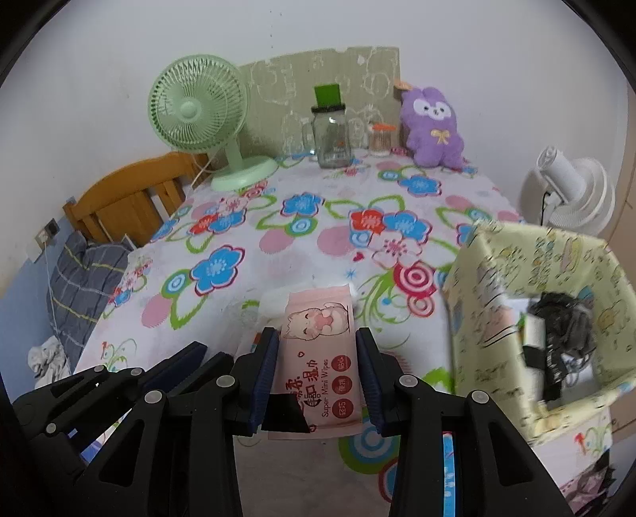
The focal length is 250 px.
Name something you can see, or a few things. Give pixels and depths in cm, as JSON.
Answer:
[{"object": "pale yellow fabric box", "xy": [497, 278], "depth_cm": 11.8}]

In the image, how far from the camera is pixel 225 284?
296mm

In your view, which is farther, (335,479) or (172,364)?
(335,479)

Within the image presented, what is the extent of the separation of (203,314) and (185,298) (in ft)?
0.158

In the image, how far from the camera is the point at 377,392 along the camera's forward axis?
0.074m

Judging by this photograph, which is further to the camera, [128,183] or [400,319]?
[128,183]

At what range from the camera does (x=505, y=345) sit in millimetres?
95

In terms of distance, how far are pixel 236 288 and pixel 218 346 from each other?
7.9 cm

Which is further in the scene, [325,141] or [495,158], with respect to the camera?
[495,158]

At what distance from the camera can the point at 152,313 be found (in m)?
0.279

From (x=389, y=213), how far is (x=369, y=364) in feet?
0.987

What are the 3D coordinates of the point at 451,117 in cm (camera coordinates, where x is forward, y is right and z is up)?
(40.6, 30.5, 35.0)

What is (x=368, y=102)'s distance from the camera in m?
0.494

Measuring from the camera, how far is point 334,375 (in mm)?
99

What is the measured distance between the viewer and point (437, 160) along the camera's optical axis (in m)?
0.437

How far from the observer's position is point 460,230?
30.1cm

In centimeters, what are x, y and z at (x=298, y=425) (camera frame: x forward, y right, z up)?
(9.0, -0.8, -6.5)

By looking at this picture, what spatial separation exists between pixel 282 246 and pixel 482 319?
0.260 meters
